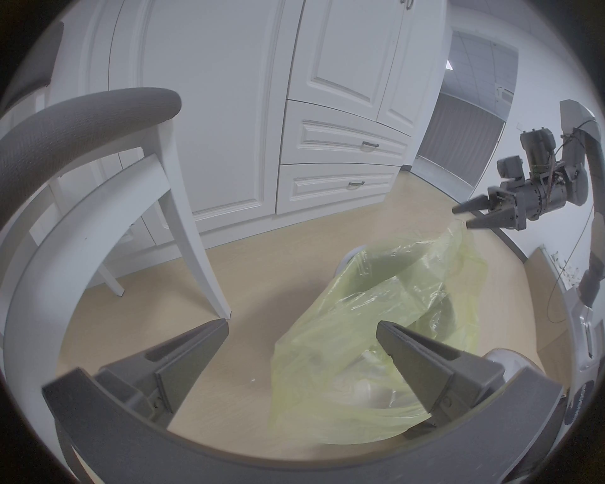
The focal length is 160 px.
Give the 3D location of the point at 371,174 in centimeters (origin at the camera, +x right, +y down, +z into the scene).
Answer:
(34.1, -33.4, 72.9)

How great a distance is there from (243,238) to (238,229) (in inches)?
1.97

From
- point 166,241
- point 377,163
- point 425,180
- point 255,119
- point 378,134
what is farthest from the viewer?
point 425,180

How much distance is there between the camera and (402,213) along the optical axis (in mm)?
954

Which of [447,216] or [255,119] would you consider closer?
[255,119]

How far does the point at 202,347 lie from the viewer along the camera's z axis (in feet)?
0.203

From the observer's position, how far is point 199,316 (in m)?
0.358

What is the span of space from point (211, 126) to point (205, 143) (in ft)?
0.135

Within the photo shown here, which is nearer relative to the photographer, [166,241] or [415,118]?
[166,241]

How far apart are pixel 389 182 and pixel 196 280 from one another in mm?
1036

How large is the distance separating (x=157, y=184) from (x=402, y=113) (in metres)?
0.908

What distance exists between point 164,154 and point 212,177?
0.290 meters

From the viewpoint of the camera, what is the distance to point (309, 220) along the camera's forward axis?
2.362ft

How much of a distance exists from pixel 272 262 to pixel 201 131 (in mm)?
414

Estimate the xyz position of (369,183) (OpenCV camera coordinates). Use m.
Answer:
(0.342, -0.299, 0.771)

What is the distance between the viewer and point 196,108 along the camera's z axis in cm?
24.3

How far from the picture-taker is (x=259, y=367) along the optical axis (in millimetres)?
303

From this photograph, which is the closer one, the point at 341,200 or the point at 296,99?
the point at 296,99

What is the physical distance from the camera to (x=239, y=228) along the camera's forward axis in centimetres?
53.7

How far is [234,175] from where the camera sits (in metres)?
0.401

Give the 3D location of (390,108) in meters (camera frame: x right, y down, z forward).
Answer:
(0.361, -0.549, 0.502)

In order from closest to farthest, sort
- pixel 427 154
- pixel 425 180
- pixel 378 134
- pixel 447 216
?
1. pixel 378 134
2. pixel 447 216
3. pixel 425 180
4. pixel 427 154

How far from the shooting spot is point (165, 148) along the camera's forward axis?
11.0cm
